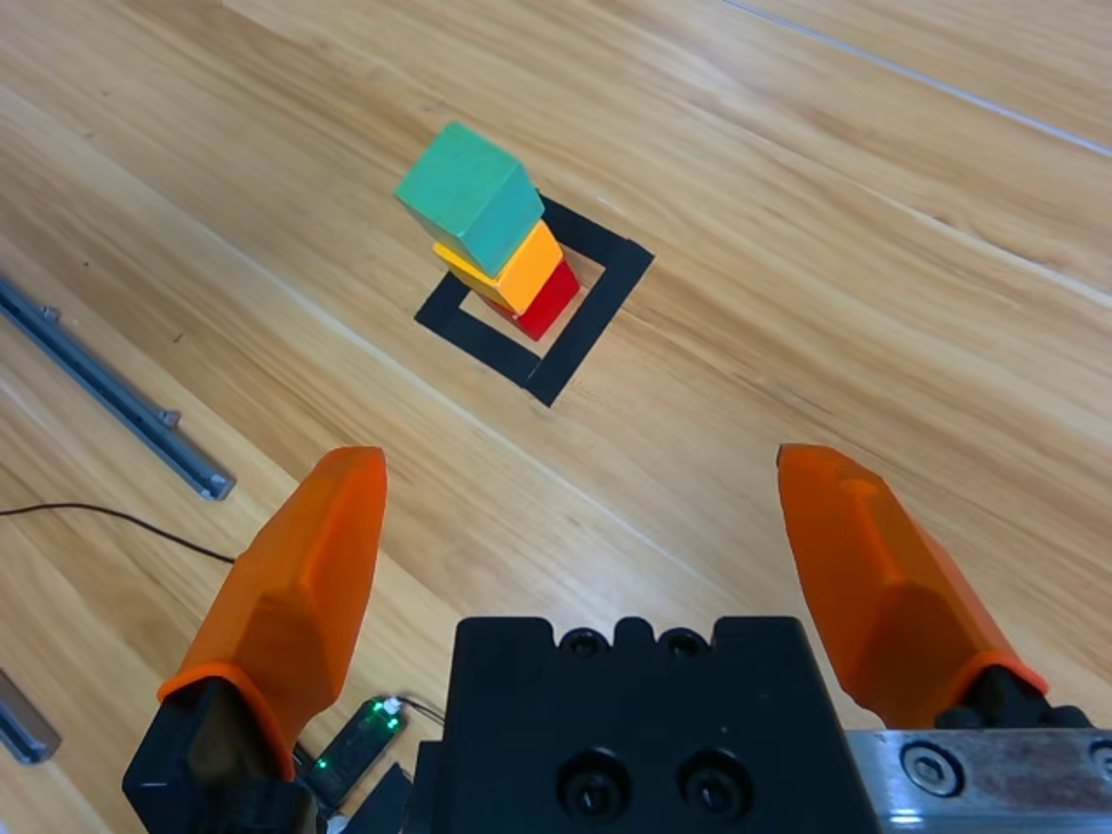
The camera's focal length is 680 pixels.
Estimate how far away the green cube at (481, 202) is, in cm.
27.8
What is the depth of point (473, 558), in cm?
36.8
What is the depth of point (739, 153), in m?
0.376
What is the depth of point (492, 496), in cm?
37.2
